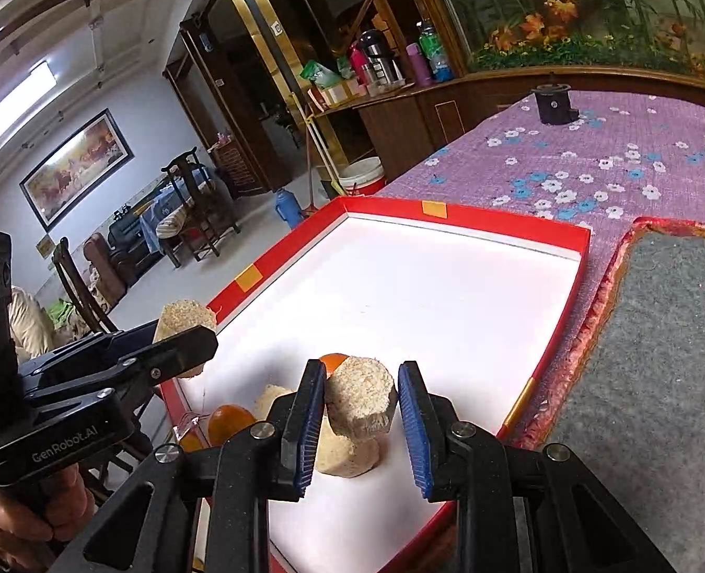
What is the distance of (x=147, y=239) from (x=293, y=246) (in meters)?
3.459

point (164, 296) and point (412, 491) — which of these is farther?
point (164, 296)

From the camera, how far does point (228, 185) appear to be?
13.171 ft

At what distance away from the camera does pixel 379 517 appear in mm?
118

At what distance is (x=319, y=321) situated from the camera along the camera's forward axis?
0.792 feet

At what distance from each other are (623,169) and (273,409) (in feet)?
1.290

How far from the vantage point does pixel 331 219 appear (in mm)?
346

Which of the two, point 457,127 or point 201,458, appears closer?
point 201,458

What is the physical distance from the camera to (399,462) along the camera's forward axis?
137 mm

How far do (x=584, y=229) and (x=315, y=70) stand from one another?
198.7 cm

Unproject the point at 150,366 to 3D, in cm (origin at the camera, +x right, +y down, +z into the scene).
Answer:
(-9.0, 3.5, 12.0)

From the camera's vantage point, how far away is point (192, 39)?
2.509 meters

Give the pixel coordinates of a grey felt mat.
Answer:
(665,345)

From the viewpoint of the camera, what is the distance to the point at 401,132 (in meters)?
1.504

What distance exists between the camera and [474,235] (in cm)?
24.5

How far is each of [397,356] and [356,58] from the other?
80.66 inches

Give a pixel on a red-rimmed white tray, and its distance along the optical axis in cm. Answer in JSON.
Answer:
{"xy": [461, 219], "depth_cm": 24.9}

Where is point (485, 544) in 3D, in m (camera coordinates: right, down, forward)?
(0.024, 0.047, 0.041)

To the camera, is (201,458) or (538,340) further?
(538,340)
